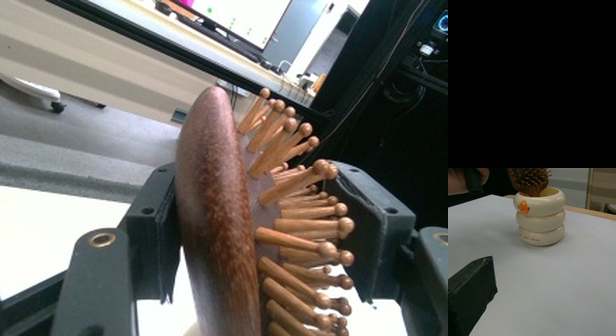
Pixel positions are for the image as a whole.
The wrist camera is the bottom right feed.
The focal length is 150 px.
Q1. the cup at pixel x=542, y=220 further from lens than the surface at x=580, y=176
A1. No.

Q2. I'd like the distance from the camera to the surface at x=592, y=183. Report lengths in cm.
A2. 134.2 cm.

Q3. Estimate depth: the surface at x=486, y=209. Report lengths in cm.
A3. That's 53.4 cm.

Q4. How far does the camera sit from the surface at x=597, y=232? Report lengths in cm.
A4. Close to 34.7 cm.

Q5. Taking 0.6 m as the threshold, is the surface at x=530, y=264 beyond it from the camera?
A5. No.

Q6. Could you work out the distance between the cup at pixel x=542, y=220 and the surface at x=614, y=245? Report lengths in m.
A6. Estimated: 0.156 m.

